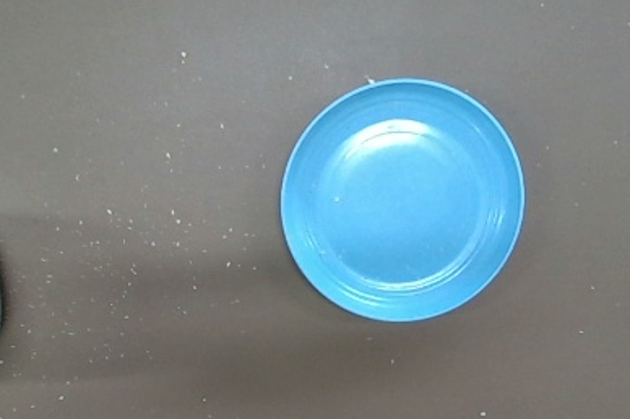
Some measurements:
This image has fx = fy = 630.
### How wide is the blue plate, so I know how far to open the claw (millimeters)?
198 mm

